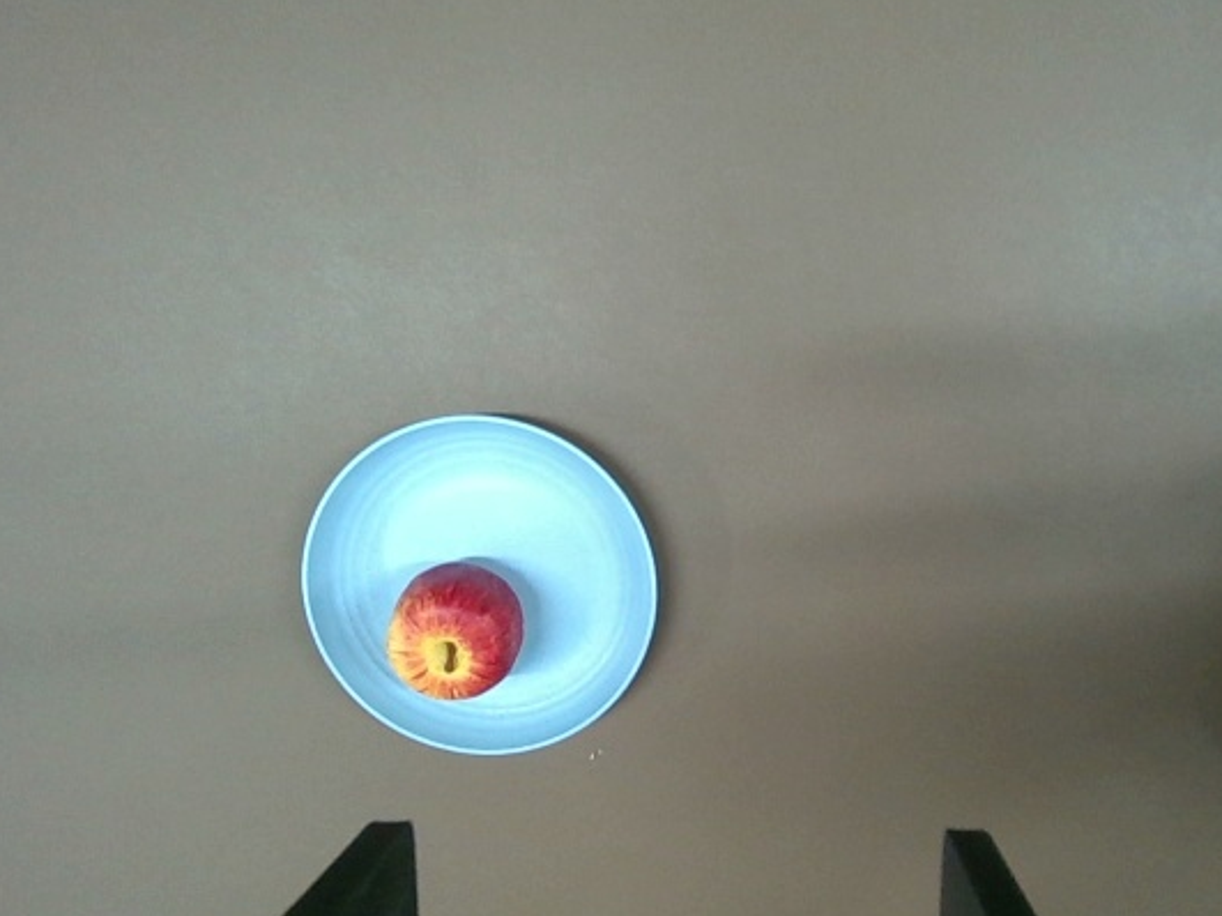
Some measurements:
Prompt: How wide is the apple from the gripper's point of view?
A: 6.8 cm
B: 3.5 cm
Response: A

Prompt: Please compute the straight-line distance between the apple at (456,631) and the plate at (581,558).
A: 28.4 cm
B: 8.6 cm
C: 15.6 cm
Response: B

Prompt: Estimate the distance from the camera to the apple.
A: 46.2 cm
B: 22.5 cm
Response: A

